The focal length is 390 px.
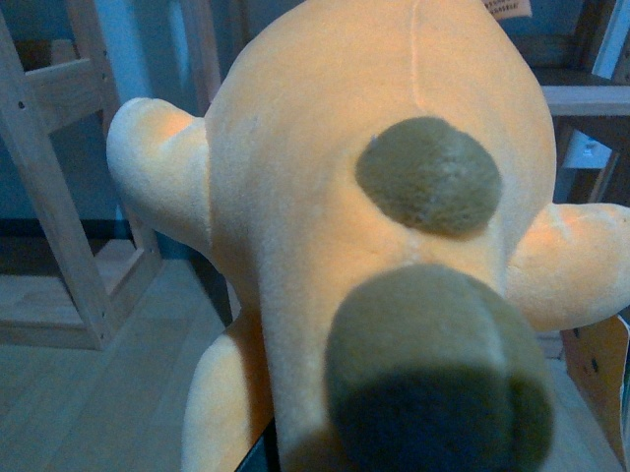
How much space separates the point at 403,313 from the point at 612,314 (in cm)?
9.5

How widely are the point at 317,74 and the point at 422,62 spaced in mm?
23

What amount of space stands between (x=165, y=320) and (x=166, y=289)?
0.109 metres

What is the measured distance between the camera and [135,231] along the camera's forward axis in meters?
0.952

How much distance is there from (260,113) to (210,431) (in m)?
0.079

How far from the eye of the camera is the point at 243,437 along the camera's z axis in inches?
3.70

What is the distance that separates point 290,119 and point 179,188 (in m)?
0.040

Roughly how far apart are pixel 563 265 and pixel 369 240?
0.073 m

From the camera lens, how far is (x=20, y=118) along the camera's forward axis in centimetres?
58.1

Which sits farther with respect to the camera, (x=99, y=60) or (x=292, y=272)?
(x=99, y=60)

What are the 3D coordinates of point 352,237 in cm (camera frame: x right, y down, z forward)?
(0.6, 0.0, 6.0)

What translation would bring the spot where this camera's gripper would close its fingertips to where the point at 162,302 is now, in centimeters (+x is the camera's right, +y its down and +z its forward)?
(-36.6, 12.3, 81.8)

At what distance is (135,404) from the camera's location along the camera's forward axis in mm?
698

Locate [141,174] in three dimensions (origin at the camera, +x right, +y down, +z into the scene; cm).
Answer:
(-4.9, -1.9, 11.0)

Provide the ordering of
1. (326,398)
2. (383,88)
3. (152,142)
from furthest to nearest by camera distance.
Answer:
(152,142) → (383,88) → (326,398)

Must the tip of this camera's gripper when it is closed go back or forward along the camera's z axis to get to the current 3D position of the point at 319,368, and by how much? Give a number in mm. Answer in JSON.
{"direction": "back", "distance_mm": 42}

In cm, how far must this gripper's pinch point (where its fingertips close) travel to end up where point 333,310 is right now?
4.3

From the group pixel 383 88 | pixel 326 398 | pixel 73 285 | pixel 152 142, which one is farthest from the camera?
pixel 73 285

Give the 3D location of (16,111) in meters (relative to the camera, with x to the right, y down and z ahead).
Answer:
(-0.443, -0.191, 0.575)

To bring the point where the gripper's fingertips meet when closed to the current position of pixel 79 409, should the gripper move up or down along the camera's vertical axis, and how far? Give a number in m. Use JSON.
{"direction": "down", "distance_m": 0.281}

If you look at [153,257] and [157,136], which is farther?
[153,257]

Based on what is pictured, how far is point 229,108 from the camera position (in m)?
0.102

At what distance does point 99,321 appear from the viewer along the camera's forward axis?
0.804 m

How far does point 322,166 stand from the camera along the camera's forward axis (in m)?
0.068

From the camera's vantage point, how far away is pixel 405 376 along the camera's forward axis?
0.160 feet

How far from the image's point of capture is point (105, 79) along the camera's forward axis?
30.45 inches

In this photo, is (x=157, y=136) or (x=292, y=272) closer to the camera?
(x=292, y=272)
